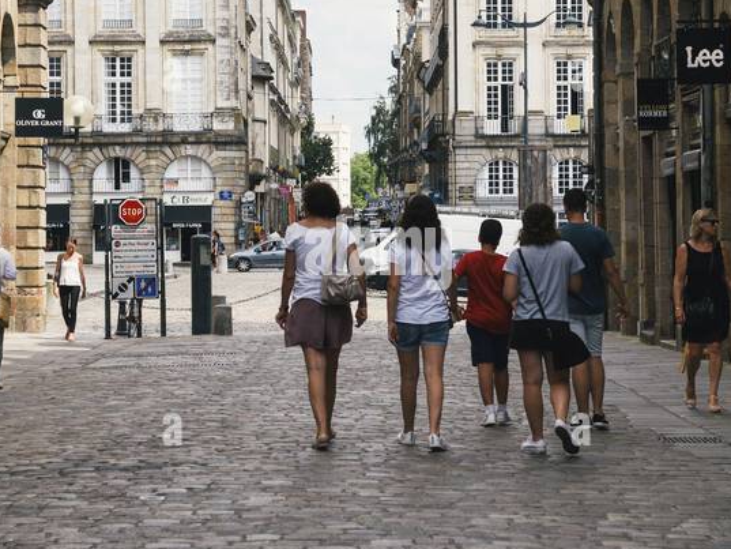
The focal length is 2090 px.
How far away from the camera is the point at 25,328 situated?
120ft

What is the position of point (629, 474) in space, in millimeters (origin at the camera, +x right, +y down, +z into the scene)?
(1653, 1253, 13053)

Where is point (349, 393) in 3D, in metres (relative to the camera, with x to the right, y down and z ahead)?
(-0.16, 1.15, 20.26)

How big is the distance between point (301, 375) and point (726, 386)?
478cm

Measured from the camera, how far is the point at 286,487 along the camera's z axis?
12.2 m

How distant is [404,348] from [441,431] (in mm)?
1069

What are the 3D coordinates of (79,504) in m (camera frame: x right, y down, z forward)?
(-1.58, 1.27, 11.56)

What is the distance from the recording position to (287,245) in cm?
1496

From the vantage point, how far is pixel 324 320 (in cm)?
1460

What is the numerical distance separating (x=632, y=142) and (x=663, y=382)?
13.6 metres

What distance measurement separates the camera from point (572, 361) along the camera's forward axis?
46.6ft

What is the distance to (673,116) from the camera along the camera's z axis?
30.3 meters

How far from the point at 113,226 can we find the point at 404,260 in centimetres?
2196

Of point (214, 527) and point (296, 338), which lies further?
point (296, 338)

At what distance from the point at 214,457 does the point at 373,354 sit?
1387 cm

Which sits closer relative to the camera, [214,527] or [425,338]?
[214,527]

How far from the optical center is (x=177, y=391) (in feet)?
68.1

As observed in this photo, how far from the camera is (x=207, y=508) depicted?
36.9ft

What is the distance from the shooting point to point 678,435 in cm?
1582

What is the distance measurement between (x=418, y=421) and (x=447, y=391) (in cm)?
360
